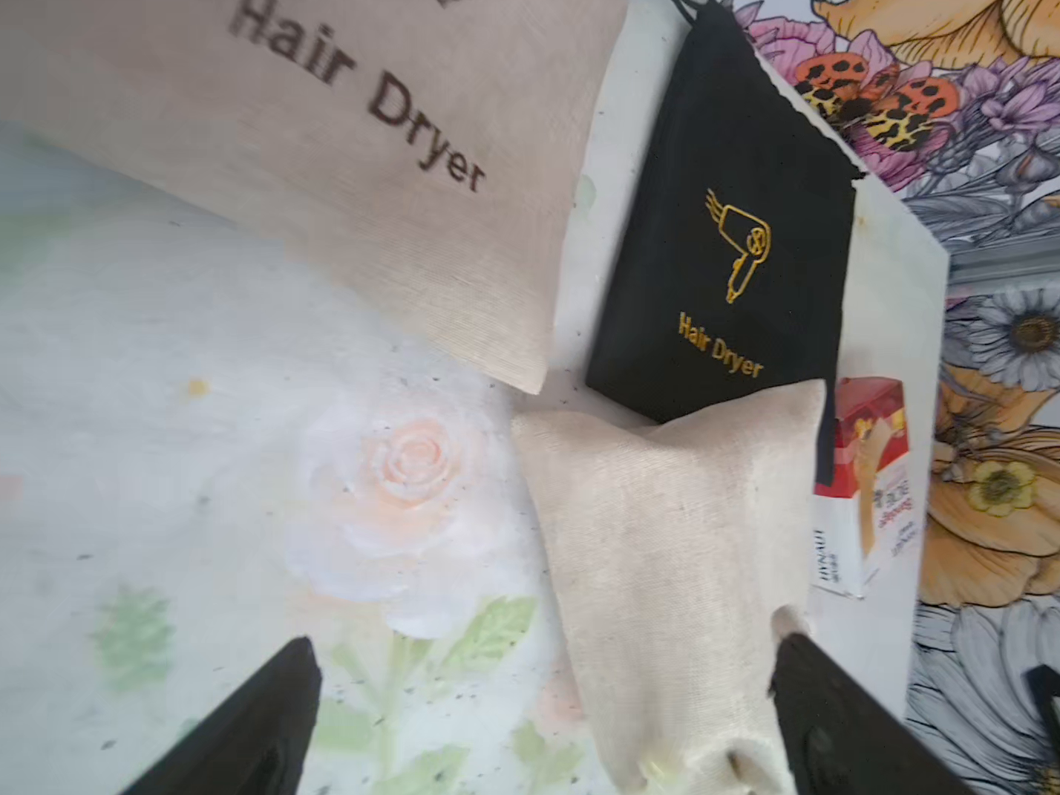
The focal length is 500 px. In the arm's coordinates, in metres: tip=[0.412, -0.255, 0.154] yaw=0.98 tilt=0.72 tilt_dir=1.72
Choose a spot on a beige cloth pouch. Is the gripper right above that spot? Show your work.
Beige cloth pouch: pixel (675, 508)
Spot straight below the gripper: (372, 509)
Error right in the picture ≈ 0.116 m
Error up in the picture ≈ -0.003 m
Picture right, in the arm's axes = (cos(yaw), sin(yaw)) = (cos(0.98), sin(0.98)) = (0.557, 0.830)
Picture up, in the arm's axes = (-sin(yaw), cos(yaw)) = (-0.830, 0.557)
Move = error right × picture right + error up × picture up = 0.116 × (0.557, 0.830) + (-0.003) × (-0.830, 0.557) = (0.067, 0.095) m
New position = tip + move = (0.412, -0.255) + (0.067, 0.095) = (0.479, -0.160) m
Distance to move = √(0.067² + 0.095²) = 0.116 m
Lined up (within 0.02 m)? 0.116 ≥ 0.02, so no
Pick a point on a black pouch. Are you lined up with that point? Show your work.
Black pouch: pixel (720, 323)
Spot straight below the gripper: (372, 509)
Error right in the picture ≈ 0.236 m
Error up in the picture ≈ 0.088 m
Picture right, in the arm's axes = (cos(yaw), sin(yaw)) = (cos(0.98), sin(0.98)) = (0.557, 0.830)
Picture up, in the arm's axes = (-sin(yaw), cos(yaw)) = (-0.830, 0.557)
Move = error right × picture right + error up × picture up = 0.236 × (0.557, 0.830) + 0.088 × (-0.830, 0.557) = (0.058, 0.245) m
New position = tip + move = (0.412, -0.255) + (0.058, 0.245) = (0.470, -0.010) m
Distance to move = √(0.058² + 0.245²) = 0.252 m
Lined up (within 0.02 m)? 0.252 ≥ 0.02, so no
